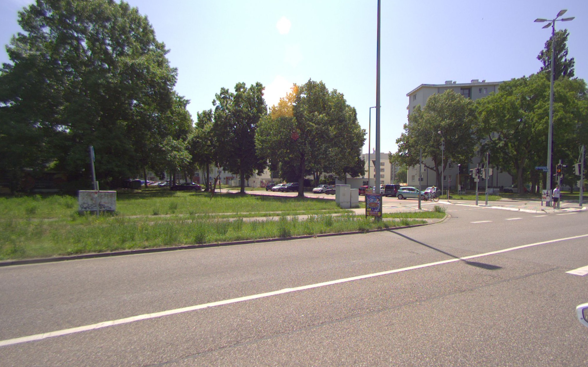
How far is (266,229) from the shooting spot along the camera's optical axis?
9039 mm

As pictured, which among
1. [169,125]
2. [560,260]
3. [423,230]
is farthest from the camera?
[169,125]

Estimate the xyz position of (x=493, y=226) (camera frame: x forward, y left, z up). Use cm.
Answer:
(1118, -733, -154)

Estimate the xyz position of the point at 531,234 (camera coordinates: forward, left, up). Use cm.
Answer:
(933, -730, -151)

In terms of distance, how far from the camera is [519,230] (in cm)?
1034

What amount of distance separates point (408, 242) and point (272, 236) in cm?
374

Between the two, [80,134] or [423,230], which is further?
[80,134]

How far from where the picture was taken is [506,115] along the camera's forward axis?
42350 mm

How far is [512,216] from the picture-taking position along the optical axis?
50.2 ft

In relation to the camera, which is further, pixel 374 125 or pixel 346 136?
pixel 346 136

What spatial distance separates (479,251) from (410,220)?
17.7ft

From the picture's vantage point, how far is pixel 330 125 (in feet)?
97.0

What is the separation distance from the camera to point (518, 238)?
340 inches

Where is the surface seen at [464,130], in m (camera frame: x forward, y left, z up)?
(57.17, -31.90, 9.59)

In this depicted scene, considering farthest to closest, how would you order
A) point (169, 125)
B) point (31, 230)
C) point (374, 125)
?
1. point (169, 125)
2. point (374, 125)
3. point (31, 230)

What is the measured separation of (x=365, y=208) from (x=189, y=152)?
35884 mm

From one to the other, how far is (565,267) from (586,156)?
170 ft

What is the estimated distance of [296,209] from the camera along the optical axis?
17.6m

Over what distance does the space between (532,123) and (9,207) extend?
51.0 meters

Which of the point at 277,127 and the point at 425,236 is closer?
the point at 425,236

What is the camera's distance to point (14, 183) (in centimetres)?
3580

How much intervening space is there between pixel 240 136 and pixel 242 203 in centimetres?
1802

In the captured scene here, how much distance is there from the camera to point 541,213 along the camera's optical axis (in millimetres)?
16222
